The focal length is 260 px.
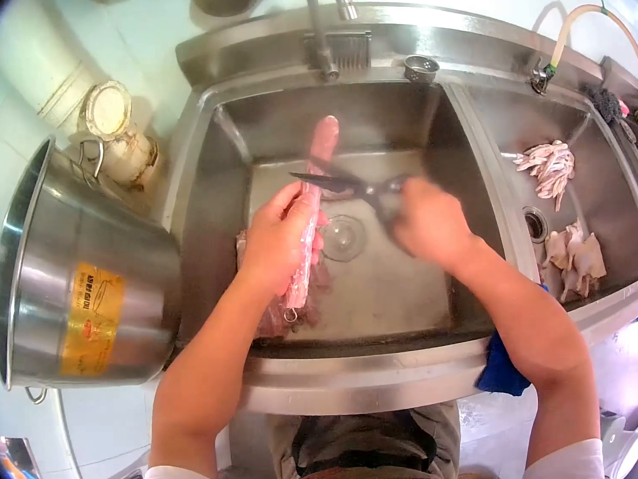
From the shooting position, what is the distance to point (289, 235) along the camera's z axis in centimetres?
27.0

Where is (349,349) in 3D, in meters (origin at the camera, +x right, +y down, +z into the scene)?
(0.059, 0.222, 0.495)

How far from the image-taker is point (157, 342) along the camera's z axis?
238 mm

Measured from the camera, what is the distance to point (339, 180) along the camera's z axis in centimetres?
29.6

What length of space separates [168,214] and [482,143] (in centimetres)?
56.8

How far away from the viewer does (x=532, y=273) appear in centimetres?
29.0

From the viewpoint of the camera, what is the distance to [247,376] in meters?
0.50

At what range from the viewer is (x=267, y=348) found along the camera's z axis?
0.50 m

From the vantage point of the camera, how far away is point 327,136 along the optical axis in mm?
280

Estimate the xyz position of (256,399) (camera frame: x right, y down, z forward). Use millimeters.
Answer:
(-135, 332, 465)

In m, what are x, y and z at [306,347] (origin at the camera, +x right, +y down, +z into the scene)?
(-0.027, 0.215, 0.493)

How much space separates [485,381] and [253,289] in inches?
12.21

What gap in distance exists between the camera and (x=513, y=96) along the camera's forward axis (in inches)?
18.93

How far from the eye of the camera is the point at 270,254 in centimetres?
26.5

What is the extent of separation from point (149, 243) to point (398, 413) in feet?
1.64

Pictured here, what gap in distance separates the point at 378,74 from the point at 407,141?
0.20 meters

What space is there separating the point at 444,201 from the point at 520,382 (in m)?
0.27
